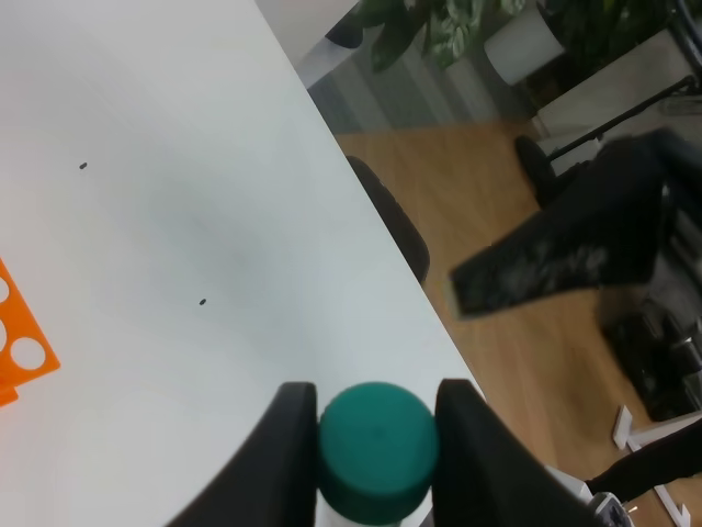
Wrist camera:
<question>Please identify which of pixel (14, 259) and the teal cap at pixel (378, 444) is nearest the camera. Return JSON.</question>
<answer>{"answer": "teal cap at pixel (378, 444)"}</answer>
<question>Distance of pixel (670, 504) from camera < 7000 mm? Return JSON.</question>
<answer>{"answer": true}</answer>
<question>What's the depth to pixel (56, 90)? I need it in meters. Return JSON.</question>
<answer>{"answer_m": 0.483}</answer>
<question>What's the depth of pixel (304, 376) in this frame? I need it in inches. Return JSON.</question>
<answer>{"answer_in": 21.3}</answer>
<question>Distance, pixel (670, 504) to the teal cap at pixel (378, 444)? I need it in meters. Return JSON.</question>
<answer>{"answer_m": 3.665}</answer>
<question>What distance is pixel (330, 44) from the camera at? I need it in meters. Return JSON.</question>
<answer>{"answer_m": 1.462}</answer>
